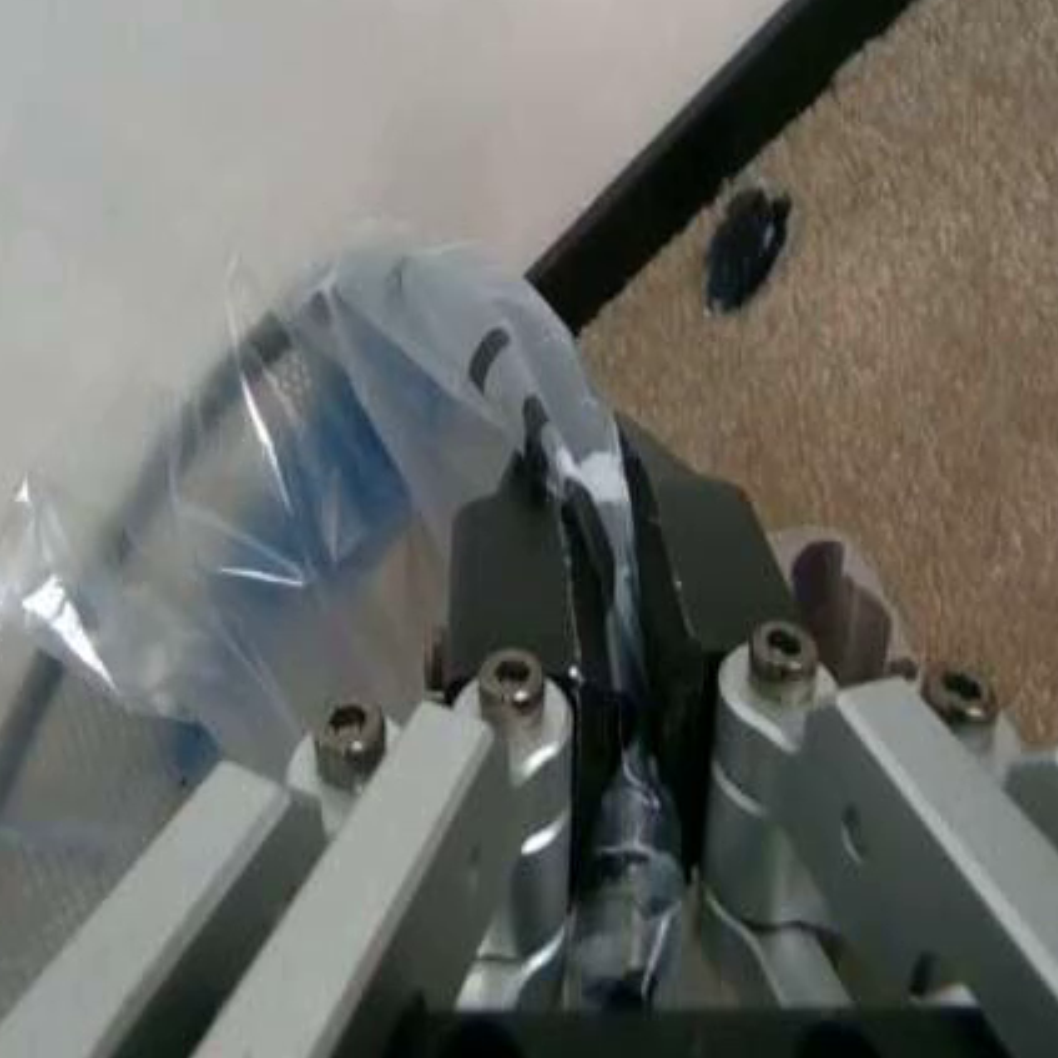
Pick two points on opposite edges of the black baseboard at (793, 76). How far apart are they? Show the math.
Actual span: about 4.7 cm
Endpoints: (753, 35), (816, 99)
Span in the image = sqrt((816 - 753)^2 + (99 - 35)^2) = 90 px
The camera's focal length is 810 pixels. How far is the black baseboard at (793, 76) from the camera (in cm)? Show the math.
Depth = focal length * actual span / span in the image = 810 * 4.7 / 90 = 42.3 cm
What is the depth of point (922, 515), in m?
0.353
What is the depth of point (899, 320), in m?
0.384
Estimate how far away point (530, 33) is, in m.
0.406
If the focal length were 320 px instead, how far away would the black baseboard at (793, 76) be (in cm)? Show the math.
Depth = focal length * actual span / span in the image = 320 * 4.7 / 90 = 16.7 cm
